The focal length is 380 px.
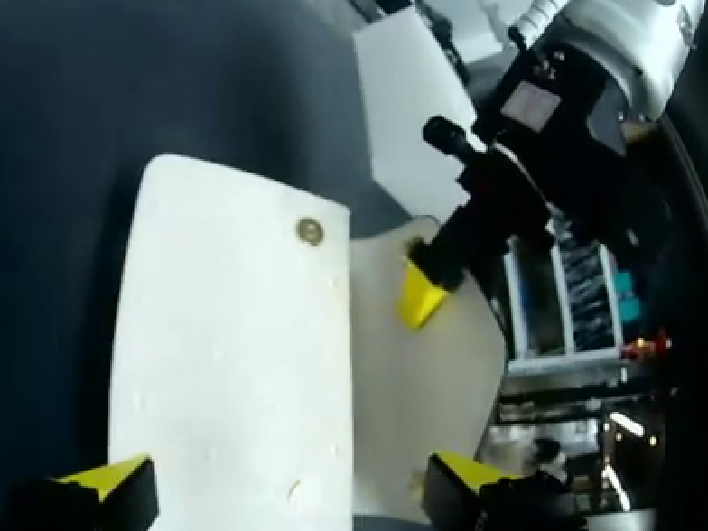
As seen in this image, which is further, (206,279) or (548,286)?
(548,286)

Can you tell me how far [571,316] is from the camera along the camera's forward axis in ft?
7.244

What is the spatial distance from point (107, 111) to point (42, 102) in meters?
0.048

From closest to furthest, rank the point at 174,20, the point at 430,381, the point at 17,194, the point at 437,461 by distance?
1. the point at 437,461
2. the point at 17,194
3. the point at 430,381
4. the point at 174,20

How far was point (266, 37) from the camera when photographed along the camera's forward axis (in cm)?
40.1

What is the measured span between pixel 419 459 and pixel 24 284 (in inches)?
9.51

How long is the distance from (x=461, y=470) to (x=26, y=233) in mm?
219

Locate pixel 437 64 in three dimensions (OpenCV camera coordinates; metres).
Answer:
(0.150, -0.337, 0.571)

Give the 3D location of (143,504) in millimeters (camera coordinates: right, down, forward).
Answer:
(-60, 70, 84)

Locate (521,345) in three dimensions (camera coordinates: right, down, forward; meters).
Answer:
(1.108, 0.484, 2.311)

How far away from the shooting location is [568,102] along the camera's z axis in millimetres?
160

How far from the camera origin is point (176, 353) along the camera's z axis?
15.4 cm

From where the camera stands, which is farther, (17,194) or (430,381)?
(430,381)

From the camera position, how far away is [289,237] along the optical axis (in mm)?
218

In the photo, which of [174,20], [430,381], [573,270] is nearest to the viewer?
[430,381]

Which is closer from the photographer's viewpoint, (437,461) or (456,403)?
(437,461)

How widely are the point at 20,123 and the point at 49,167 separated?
1.40 inches

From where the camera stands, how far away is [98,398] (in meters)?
0.162

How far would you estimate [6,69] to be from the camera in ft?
0.452

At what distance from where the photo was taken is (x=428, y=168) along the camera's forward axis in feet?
1.774

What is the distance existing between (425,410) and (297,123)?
32.7 cm

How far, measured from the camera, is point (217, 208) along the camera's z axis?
19.1cm

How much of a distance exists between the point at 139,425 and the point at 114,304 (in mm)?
84
